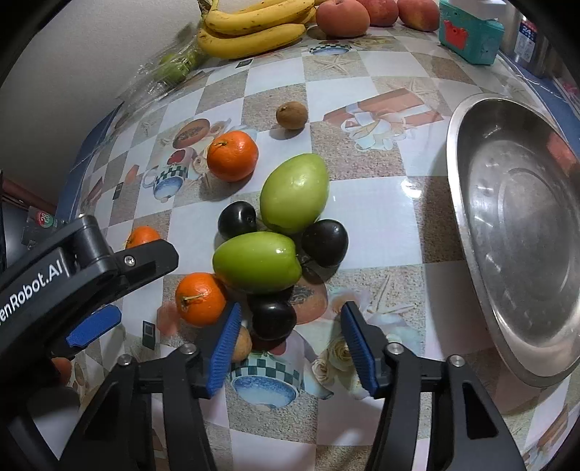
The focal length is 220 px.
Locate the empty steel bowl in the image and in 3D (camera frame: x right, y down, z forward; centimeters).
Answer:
(468, 203), at (11.9, -3.1, 11.0)

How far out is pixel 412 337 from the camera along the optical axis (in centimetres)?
11.1

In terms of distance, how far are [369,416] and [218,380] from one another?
10.2cm

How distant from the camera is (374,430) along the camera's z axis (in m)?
0.100

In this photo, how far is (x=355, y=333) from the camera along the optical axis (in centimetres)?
8.9

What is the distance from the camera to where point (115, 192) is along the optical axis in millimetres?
232

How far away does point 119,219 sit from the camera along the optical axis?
0.704 ft

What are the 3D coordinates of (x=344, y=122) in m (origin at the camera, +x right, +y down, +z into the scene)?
(0.045, -0.103, 0.155)

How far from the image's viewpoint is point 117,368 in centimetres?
5.5

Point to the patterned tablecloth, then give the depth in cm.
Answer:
[373,225], 13.3 cm

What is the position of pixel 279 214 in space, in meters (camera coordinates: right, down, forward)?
(-0.005, -0.019, 0.118)

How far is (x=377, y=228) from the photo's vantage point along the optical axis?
0.132 meters

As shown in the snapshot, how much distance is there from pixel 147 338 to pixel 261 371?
0.115m

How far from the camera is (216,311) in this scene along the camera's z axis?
127 mm

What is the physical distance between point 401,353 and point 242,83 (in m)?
0.284

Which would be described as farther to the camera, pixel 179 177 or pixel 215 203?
pixel 179 177

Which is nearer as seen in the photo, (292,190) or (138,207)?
(292,190)

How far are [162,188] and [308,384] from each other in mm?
219
